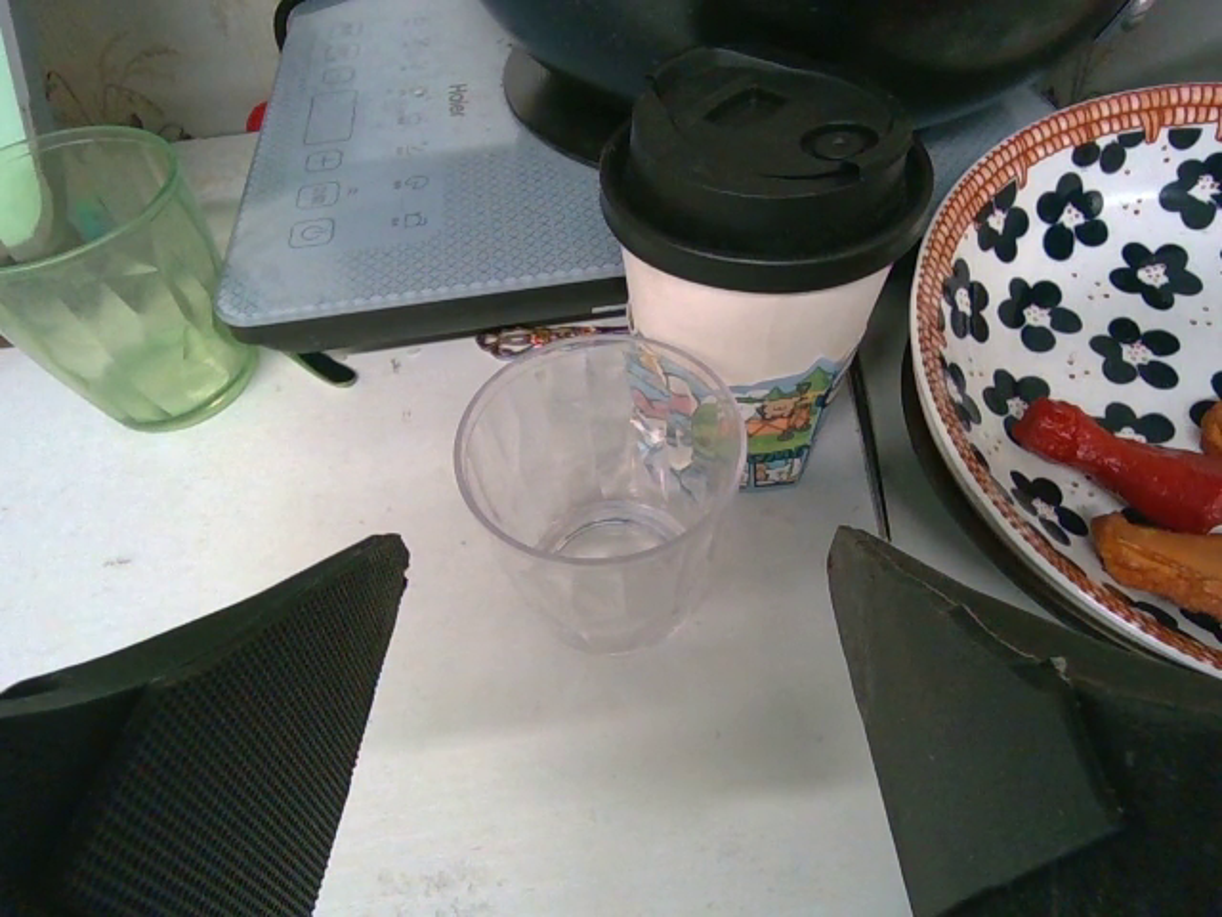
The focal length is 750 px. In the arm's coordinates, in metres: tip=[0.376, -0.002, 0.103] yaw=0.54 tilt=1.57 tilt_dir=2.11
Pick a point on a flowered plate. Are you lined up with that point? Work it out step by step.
Flowered plate: at (1066, 285)
Spot straight below the gripper: (618, 724)
Offset right in the image ≈ 0.157 m
Offset up in the image ≈ 0.128 m
Image right, in the arm's axes = (cos(yaw), sin(yaw)) = (cos(0.54), sin(0.54)) = (0.858, 0.514)
Image up, in the arm's axes = (-sin(yaw), cos(yaw)) = (-0.514, 0.858)
Move = offset right × image right + offset up × image up = 0.157 × (0.858, 0.514) + 0.128 × (-0.514, 0.858) = (0.069, 0.191) m
Goal = tip + move = (0.376, -0.002) + (0.069, 0.191) = (0.445, 0.189) m
Length of the move = √(0.069² + 0.191²) = 0.203 m
Lined up (within 0.02 m)? 0.203 ≥ 0.02, so no
